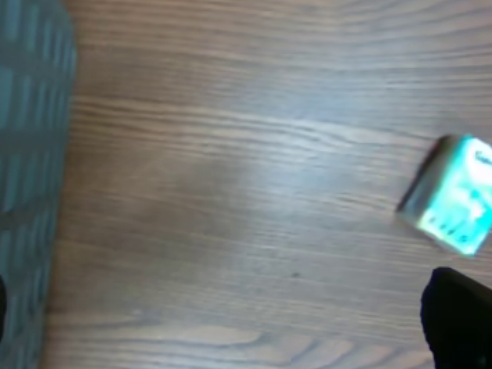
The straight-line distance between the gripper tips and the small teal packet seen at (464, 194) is 0.28 metres.
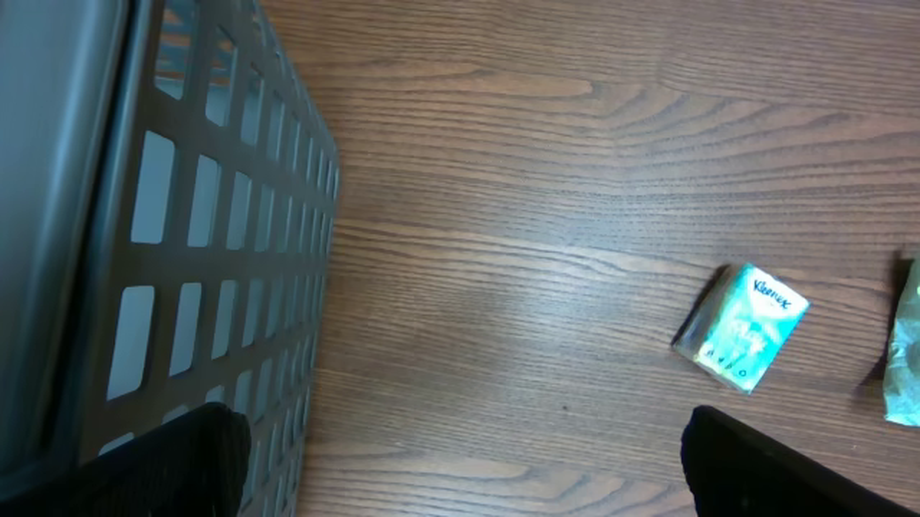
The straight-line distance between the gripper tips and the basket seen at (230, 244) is 0.10 metres.
